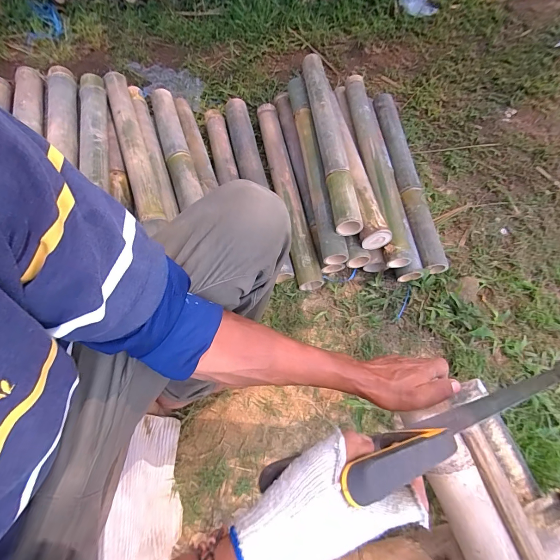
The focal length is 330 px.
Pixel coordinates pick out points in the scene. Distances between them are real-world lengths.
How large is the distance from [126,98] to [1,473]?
3.107ft

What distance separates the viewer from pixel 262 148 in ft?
3.229

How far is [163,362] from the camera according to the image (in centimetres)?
33.2

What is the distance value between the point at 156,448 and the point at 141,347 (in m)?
0.414

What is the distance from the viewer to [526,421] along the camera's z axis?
667 mm

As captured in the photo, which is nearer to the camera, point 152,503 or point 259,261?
point 259,261

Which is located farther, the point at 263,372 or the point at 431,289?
the point at 431,289

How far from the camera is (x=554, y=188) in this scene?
962 mm

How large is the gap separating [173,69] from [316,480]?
133.4 cm

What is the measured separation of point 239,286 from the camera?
1.260 ft

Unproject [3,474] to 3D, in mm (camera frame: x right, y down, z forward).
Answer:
(-181, 126, 216)

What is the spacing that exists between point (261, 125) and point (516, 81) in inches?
39.48

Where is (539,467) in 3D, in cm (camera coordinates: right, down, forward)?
(45.4, 32.6, 61.3)

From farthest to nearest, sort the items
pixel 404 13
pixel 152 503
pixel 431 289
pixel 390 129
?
pixel 404 13 > pixel 390 129 > pixel 431 289 > pixel 152 503

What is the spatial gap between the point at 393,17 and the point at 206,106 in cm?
91.3

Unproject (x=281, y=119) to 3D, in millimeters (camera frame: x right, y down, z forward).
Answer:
(4, -502, 982)

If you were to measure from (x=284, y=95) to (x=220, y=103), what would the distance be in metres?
0.232

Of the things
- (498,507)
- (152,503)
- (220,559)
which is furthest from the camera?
(152,503)

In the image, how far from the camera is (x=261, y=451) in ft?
2.139

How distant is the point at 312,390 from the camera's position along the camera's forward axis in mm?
716

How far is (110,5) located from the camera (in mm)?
1298

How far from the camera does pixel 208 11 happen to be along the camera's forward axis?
4.383 ft
